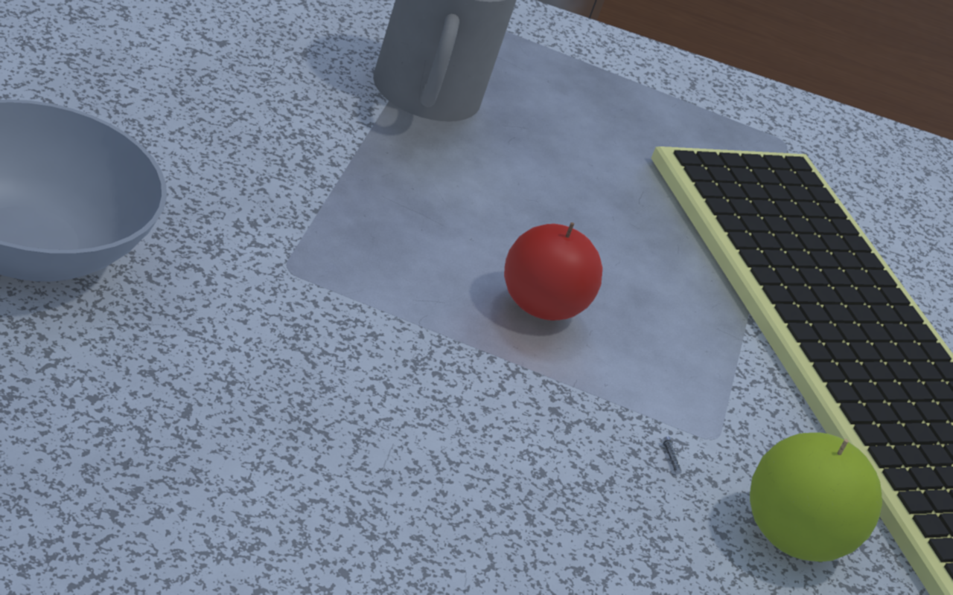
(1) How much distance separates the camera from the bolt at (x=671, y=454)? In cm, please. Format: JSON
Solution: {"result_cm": 109}
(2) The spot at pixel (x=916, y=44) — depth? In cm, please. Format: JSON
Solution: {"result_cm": 344}
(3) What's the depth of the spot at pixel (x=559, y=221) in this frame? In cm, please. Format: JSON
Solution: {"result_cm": 126}
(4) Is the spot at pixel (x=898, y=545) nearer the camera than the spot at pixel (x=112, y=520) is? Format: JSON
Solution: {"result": false}
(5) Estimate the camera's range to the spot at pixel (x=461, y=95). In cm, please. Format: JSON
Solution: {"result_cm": 131}
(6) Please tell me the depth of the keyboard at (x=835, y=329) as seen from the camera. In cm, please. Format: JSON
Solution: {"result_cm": 122}
